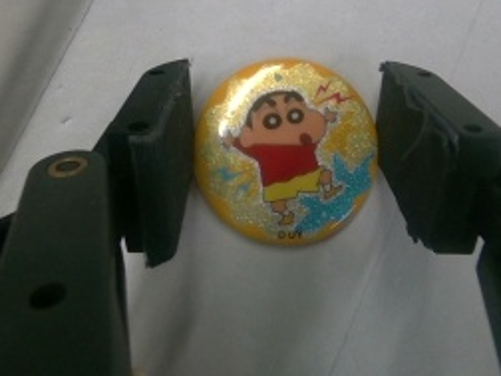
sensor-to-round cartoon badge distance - 4 inches
